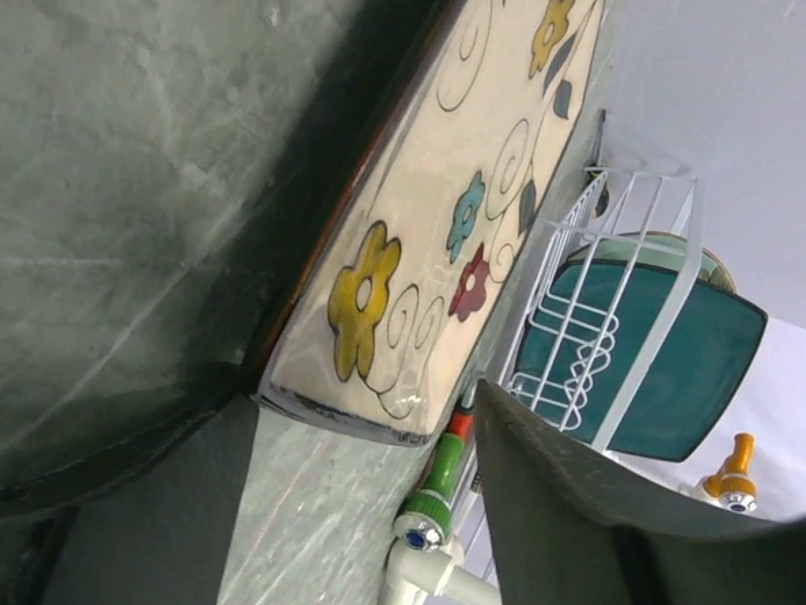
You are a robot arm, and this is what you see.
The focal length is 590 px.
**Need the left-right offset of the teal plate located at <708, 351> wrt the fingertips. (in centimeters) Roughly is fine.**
To line the gripper up with the teal plate, it needs to move 28cm to the right.

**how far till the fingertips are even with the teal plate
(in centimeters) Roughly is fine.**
Along the tool axis, the teal plate sits beyond the tool tip by 21cm.

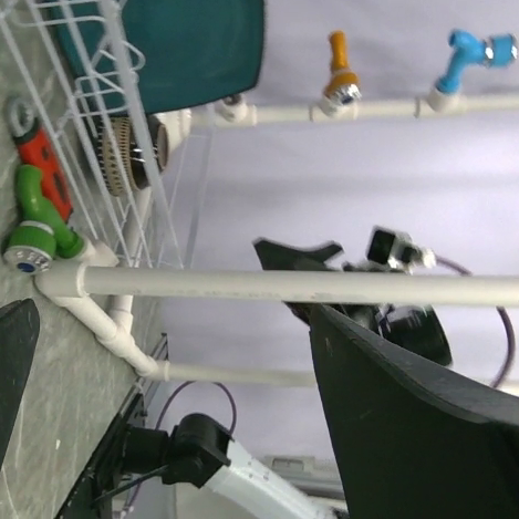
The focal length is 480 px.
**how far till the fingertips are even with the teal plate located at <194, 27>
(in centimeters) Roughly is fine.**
Along the tool axis, the teal plate sits beyond the tool tip by 35cm.

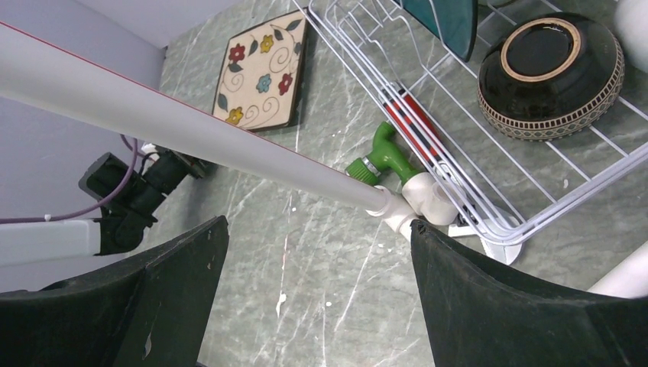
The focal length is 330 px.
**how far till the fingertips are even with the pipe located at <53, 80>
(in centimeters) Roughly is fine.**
Along the tool axis, the pipe located at <53, 80> sits beyond the tool tip by 3cm.

